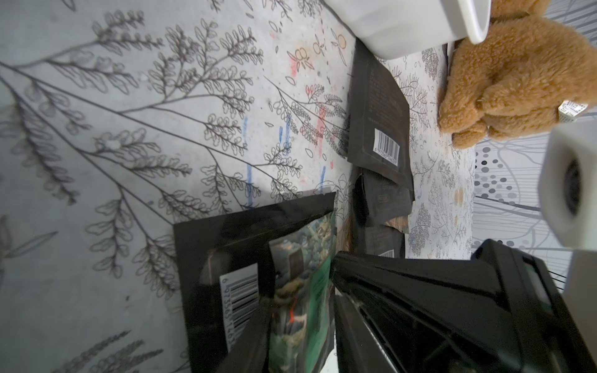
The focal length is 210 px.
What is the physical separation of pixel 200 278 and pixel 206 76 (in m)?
0.073

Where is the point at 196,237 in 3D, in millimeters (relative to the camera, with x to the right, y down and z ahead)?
(-40, 17, 80)

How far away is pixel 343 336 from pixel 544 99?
1.070ft

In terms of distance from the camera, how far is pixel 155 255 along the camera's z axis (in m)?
0.072

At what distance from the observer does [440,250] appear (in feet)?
1.043

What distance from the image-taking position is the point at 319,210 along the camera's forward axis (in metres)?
0.124

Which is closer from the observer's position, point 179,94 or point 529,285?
point 179,94

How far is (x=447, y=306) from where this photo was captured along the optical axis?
0.091 m

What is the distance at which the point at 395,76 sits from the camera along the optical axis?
196mm

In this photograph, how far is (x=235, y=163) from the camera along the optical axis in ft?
0.299

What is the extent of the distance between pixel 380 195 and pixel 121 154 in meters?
0.144

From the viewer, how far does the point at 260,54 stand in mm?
98

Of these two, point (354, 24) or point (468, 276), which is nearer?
point (468, 276)

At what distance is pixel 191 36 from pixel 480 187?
0.704 metres

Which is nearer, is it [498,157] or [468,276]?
[468,276]

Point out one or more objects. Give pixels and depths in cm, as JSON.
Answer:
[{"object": "tan plush toy", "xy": [516, 74], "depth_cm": 24.0}, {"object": "black barcode sachet", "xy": [227, 278], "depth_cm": 8.6}]

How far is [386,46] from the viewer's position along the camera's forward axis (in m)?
0.144

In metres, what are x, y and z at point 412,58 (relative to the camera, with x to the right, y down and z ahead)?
(0.117, -0.128, 0.221)
